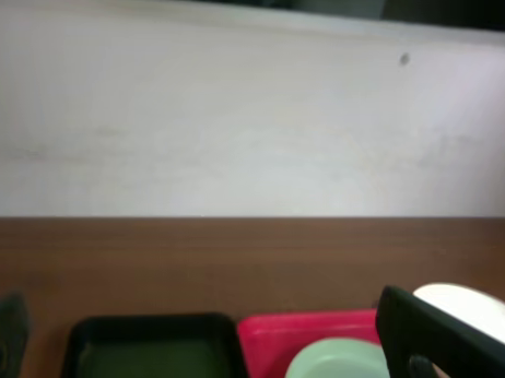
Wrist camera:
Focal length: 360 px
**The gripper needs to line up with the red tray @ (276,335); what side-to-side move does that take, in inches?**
3.5 to the right

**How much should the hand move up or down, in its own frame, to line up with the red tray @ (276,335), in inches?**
11.9 down

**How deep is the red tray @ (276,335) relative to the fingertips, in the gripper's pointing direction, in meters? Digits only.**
0.247

